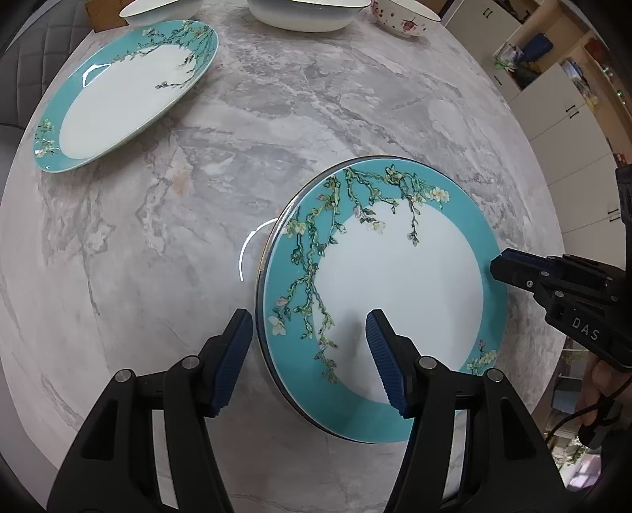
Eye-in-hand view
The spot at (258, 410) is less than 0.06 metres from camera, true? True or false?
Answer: false
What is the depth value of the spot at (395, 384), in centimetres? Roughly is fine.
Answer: 7 centimetres
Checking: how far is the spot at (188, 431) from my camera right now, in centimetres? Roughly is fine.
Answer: 5 centimetres
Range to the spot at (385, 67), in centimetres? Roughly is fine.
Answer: 23 centimetres
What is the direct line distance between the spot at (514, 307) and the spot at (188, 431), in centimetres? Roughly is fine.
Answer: 30 centimetres
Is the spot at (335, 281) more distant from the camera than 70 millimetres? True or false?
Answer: true
